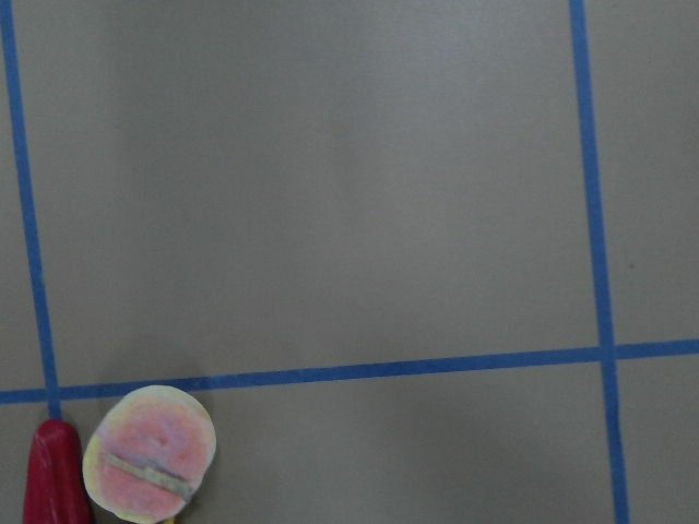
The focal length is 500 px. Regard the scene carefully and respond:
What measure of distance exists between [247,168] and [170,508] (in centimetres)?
23.1

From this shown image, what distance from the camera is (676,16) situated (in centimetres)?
33.3

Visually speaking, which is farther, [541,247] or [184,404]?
[541,247]

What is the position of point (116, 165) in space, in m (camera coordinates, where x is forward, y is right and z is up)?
(0.362, -0.168, 0.068)

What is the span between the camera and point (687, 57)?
333mm

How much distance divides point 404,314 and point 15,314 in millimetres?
286

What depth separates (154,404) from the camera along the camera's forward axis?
1.042ft

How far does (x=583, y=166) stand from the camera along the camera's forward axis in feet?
1.116

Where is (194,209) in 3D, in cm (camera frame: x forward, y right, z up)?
(36.0, -11.0, 3.6)

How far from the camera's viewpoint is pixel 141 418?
0.317 meters

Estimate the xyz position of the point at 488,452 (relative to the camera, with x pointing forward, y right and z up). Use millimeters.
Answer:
(351, 97, -134)

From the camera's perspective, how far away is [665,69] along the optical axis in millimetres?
335

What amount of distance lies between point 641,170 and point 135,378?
382mm

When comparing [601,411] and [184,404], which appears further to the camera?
[601,411]

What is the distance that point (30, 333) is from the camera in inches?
14.61

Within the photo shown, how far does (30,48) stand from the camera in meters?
0.364

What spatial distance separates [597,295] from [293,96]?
25.0cm

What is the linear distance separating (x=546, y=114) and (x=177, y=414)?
12.29 inches

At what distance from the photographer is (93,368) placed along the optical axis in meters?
0.369

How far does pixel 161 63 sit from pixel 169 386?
226 millimetres
